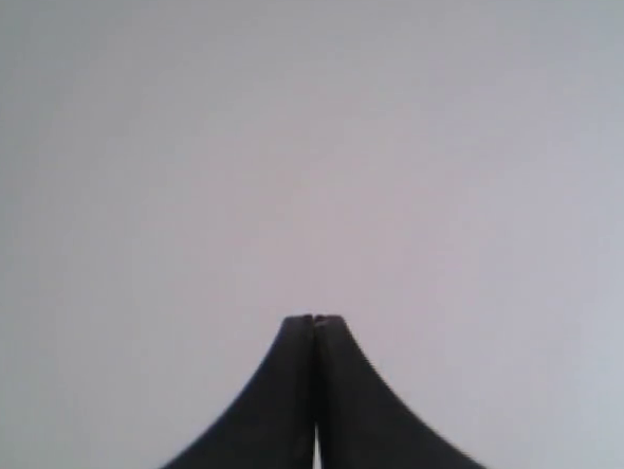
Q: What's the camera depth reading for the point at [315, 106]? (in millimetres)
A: 498 millimetres.
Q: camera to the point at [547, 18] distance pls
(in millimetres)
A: 485 millimetres.
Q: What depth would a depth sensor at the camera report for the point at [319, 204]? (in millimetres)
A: 506 millimetres.
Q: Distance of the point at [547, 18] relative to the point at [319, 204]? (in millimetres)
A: 274 millimetres.
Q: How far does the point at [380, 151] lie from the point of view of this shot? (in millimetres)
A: 499 millimetres.
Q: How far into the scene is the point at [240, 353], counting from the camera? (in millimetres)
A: 529 millimetres.
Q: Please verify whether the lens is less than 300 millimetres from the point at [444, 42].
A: No.
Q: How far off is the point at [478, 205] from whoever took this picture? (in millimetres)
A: 499 millimetres.
